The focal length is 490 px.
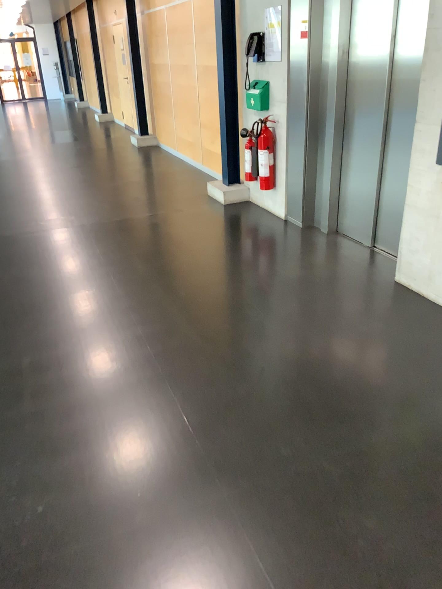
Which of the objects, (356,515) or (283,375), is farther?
(283,375)

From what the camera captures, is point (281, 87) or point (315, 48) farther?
point (281, 87)

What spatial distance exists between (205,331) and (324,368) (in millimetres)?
762

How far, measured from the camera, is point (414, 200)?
10.1 feet

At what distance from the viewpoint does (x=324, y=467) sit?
194 cm

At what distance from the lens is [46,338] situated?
9.61 ft

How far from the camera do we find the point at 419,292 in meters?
3.19

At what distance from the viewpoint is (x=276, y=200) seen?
468cm

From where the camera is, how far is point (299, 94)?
4.02 metres

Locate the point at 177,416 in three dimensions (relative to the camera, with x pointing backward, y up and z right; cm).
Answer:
(-225, -59, -20)

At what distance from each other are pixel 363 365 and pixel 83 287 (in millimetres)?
2047

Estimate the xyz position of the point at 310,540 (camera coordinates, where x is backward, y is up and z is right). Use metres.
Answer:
(-1.65, -0.85, 0.31)

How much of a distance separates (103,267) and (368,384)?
2303mm

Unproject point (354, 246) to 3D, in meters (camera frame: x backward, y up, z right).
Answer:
(-4.07, 0.35, 1.12)

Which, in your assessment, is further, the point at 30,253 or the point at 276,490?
the point at 30,253

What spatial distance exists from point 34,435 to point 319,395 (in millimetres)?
1314

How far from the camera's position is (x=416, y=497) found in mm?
1794

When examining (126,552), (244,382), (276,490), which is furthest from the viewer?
(244,382)

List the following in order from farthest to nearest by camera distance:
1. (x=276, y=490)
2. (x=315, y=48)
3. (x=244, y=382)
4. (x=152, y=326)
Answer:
(x=315, y=48)
(x=152, y=326)
(x=244, y=382)
(x=276, y=490)

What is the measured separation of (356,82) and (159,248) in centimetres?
203

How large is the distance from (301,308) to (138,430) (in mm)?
1395

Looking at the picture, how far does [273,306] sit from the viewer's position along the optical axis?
318 centimetres

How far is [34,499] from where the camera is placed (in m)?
1.86
